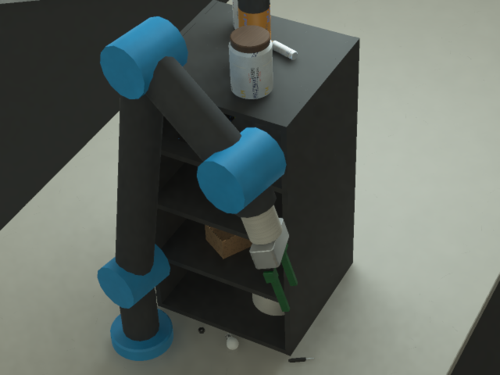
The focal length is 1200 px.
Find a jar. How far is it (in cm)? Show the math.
Pixel: (251, 62)
Opposite edges: (250, 25), (251, 99)
Apparent size = √((251 - 250)² + (99 - 25)²) = 74 px
Physical size ≈ 13.4 cm
Distance = focal length · physical size / apparent size = 1200 · 13.4 / 74 = 217.3 cm
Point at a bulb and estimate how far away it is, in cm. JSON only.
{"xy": [231, 342], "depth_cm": 253.5}
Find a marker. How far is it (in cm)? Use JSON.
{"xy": [283, 50], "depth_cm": 229.2}
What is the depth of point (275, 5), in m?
3.581
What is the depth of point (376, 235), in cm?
280.5
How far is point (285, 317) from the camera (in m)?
2.462
